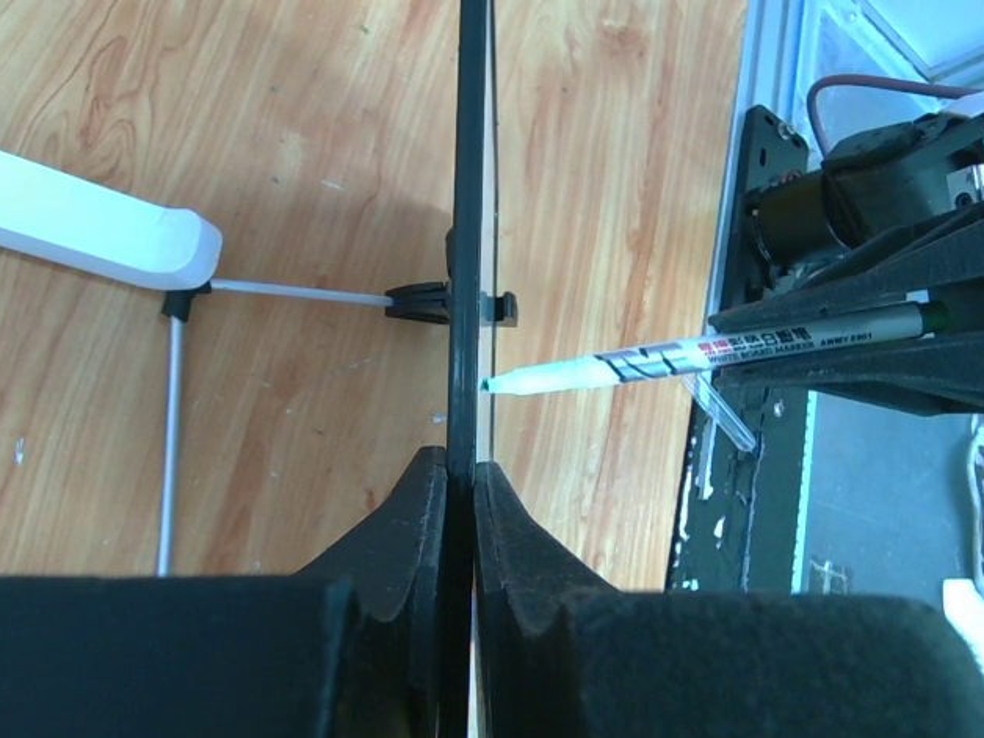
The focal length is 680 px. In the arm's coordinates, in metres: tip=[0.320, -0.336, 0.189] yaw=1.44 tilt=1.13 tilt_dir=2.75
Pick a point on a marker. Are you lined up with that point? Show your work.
Marker: at (908, 320)
Going straight down, the gripper lands at: (270, 487)
Offset right in the image ~ 0.113 m
Offset up in the image ~ 0.042 m
Image right, in the arm's axes = (cos(yaw), sin(yaw)) = (cos(1.44), sin(1.44)) = (0.130, 0.991)
Image up, in the arm's axes = (-sin(yaw), cos(yaw)) = (-0.991, 0.130)
Move = offset right * image right + offset up * image up = 0.113 * (0.130, 0.991) + 0.042 * (-0.991, 0.130) = (-0.027, 0.117) m
New position = tip + move = (0.320, -0.336) + (-0.027, 0.117) = (0.293, -0.219) m
Distance to move = sqrt((-0.027)**2 + 0.117**2) = 0.120 m
Lined up (within 0.02 m)? 0.120 >= 0.02, so no
